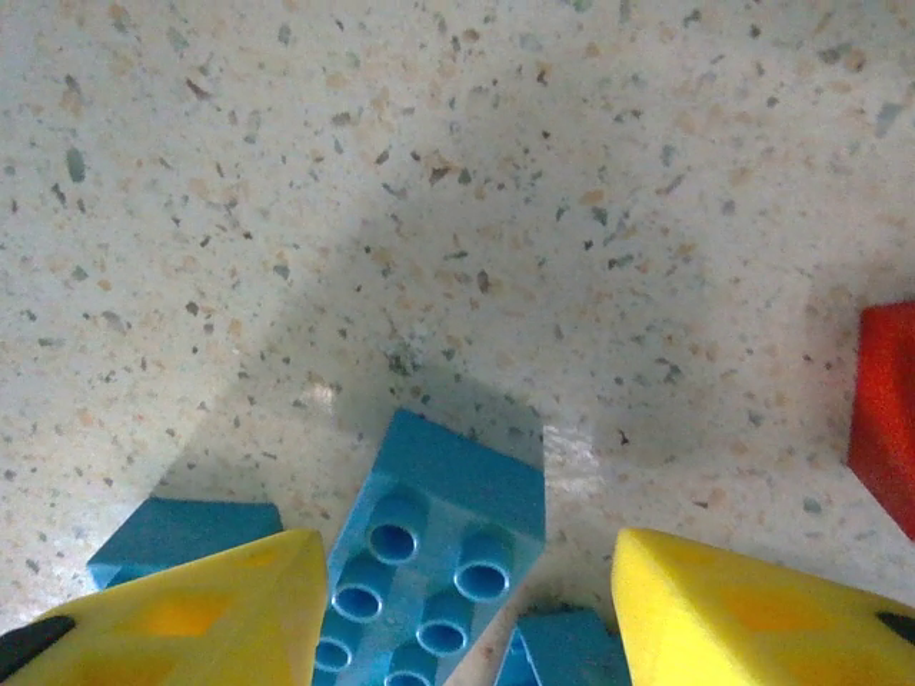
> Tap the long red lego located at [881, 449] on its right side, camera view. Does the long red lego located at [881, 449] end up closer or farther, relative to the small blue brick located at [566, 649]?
closer
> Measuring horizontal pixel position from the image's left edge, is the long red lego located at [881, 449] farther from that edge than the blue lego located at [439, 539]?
yes
